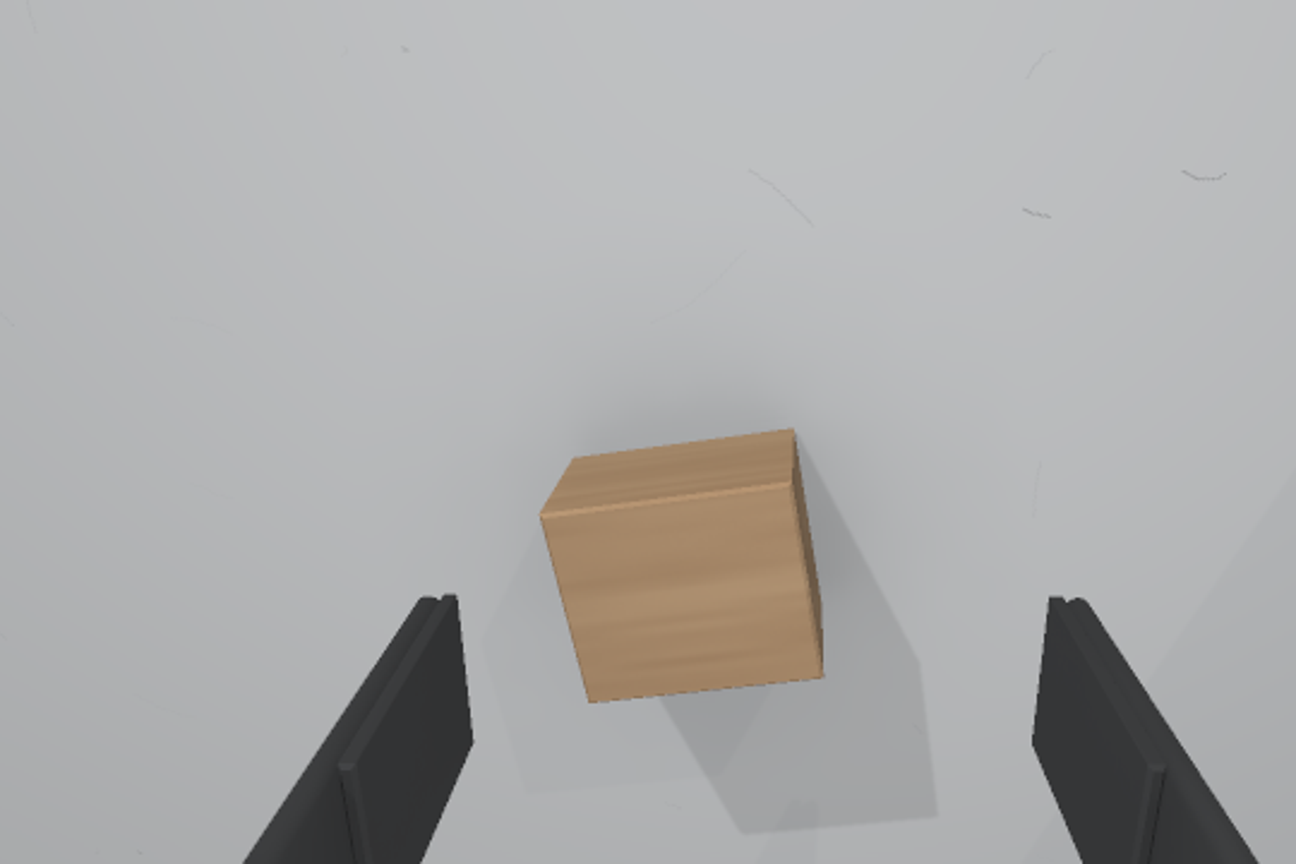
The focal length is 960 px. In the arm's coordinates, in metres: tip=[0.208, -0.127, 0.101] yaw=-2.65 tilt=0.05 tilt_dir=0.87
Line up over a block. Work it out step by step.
Block: at (687, 567)
Spot straight below the gripper: (760, 592)
Gap right in the image ≈ -0.012 m
Gap up in the image ≈ 0.004 m
Image right, in the arm's axes = (cos(yaw), sin(yaw)) = (cos(-2.65), sin(-2.65)) = (-0.882, -0.472)
Image up, in the arm's axes = (-sin(yaw), cos(yaw)) = (0.472, -0.882)
Move = gap right × image right + gap up × image up = -0.012 × (-0.882, -0.472) + 0.004 × (0.472, -0.882) = (0.012, 0.002) m
Target = tip + move = (0.208, -0.127) + (0.012, 0.002) = (0.220, -0.125) m
Length of the move = √(0.012² + 0.002²) = 0.012 m
Lined up to begin with (within 0.02 m)? 0.012 < 0.02, so yes
